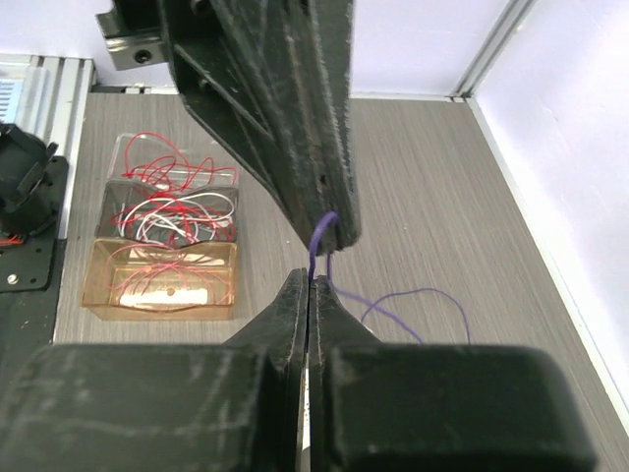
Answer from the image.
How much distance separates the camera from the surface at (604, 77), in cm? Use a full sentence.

The surface at (604, 77) sits 54.6 cm from the camera.

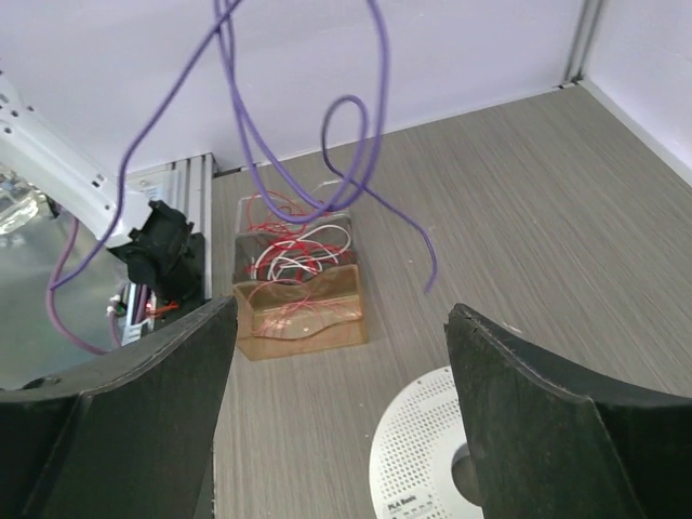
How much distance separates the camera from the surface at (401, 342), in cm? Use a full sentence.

The surface at (401, 342) sits 52.0 cm from the camera.

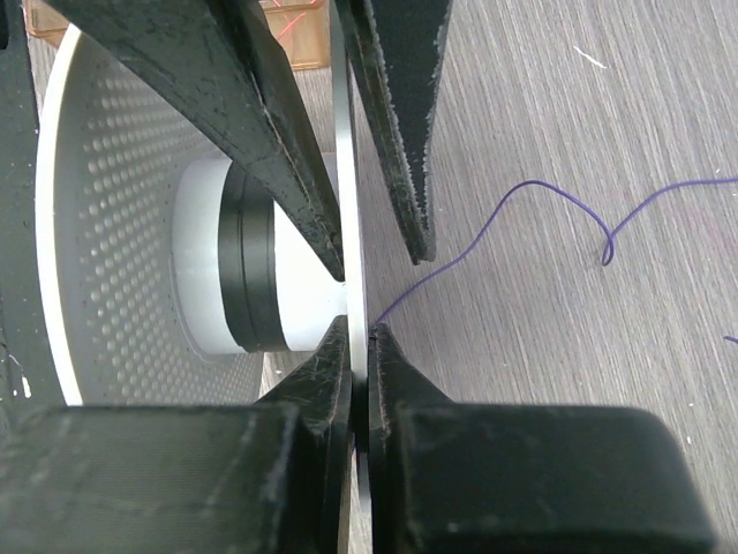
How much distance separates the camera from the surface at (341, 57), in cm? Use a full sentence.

The surface at (341, 57) sits 9.4 cm from the camera.

